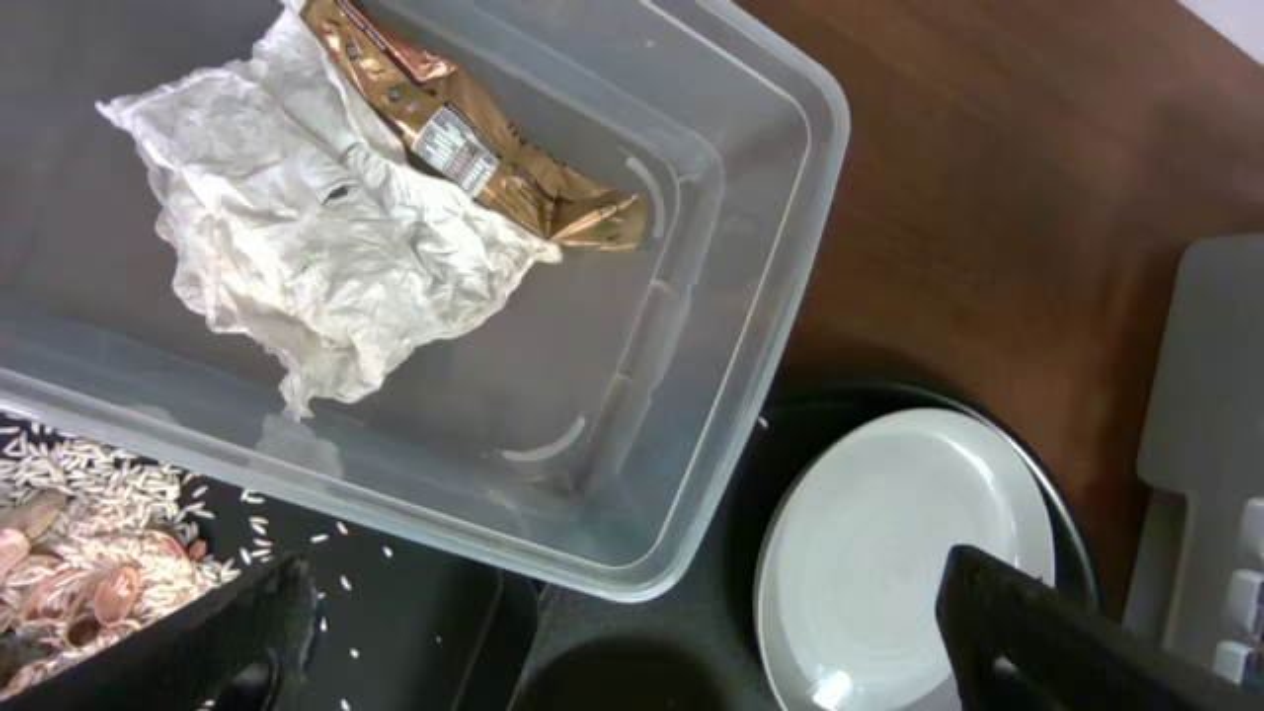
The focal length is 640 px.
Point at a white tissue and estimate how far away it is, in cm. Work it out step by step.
Position in the image: (348, 263)
Edge pixels: (194, 310), (386, 128)
Size in pixels = sqrt((386 - 194)**2 + (310 - 128)**2) = 265 px
True size ~ 9.6 cm
Distance = focal length * true size / size in pixels = 640 * 9.6 / 265 = 23.2 cm
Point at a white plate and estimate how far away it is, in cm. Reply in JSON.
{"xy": [919, 486], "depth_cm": 35.2}
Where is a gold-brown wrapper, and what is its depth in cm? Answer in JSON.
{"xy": [431, 101], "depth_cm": 24.3}
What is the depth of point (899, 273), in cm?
35.5
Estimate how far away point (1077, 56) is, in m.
0.399
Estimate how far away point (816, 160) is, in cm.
21.9
